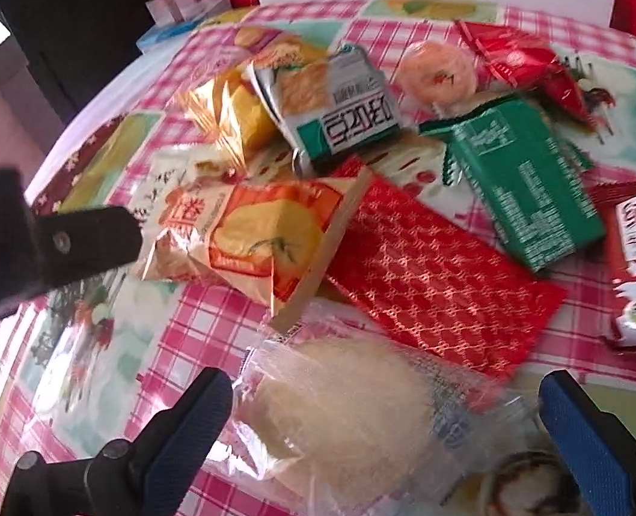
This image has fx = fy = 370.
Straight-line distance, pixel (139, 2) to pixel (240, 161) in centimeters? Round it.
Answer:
I get 63 cm.
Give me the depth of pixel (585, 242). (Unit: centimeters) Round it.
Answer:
Pixel (585, 242) sits about 12 cm away.
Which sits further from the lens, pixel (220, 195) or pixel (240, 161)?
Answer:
Farther: pixel (240, 161)
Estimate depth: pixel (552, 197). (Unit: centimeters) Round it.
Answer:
Roughly 12 cm.
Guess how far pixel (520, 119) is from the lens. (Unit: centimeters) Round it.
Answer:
That's 13 cm.
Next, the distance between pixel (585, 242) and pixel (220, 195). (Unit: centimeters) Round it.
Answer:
Approximately 15 cm.
